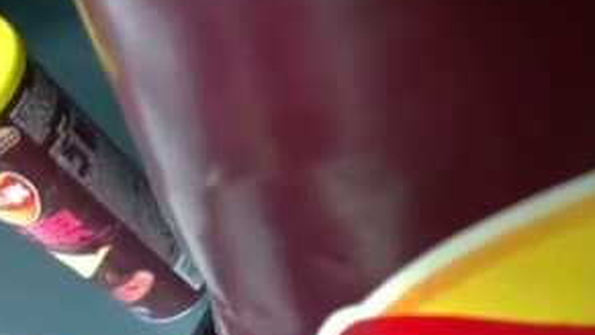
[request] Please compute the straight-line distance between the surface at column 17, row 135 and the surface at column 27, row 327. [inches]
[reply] 9.4
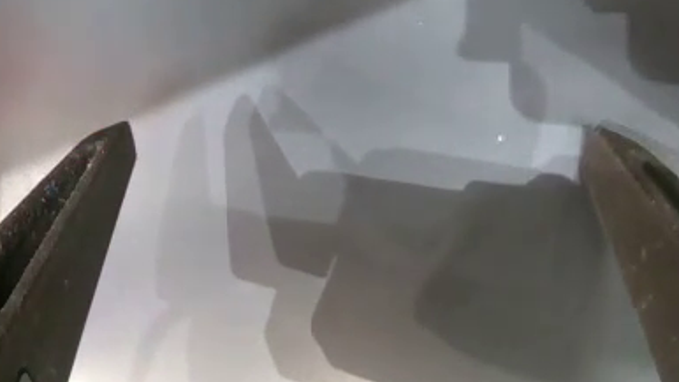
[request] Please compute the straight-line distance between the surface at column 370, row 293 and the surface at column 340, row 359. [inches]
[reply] 0.7
